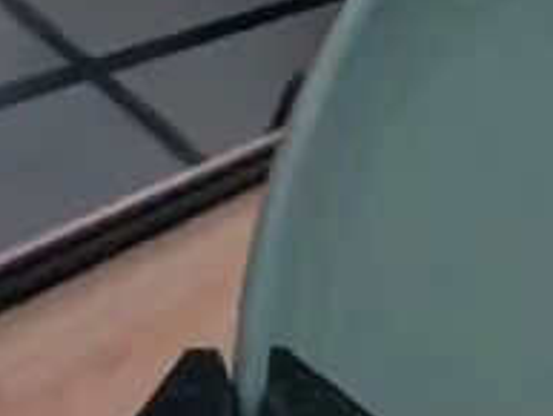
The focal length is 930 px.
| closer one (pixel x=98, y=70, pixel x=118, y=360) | Pixel x=118, y=360. |
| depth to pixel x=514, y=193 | 162mm. |
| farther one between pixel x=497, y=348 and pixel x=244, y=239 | Pixel x=244, y=239. |
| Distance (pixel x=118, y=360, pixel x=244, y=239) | 152mm. |
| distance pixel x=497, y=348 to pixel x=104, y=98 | 2180mm. |
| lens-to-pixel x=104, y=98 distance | 2266mm. |
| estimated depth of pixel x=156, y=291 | 597mm. |
